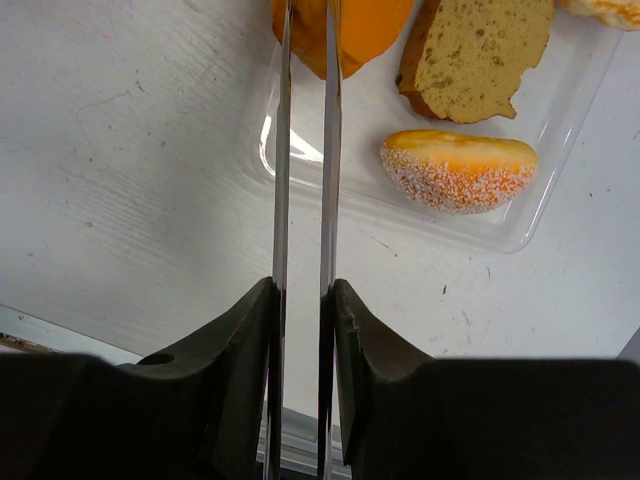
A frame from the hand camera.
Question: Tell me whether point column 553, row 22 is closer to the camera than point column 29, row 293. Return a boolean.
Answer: false

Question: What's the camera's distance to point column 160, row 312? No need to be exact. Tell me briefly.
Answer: Its depth is about 10 in.

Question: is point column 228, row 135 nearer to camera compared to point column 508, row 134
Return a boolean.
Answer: true

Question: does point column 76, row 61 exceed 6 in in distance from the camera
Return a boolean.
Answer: true

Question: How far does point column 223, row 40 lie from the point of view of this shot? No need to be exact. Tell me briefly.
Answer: Roughly 9 in.

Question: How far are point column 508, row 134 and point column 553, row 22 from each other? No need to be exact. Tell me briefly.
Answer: Estimated: 3 in.

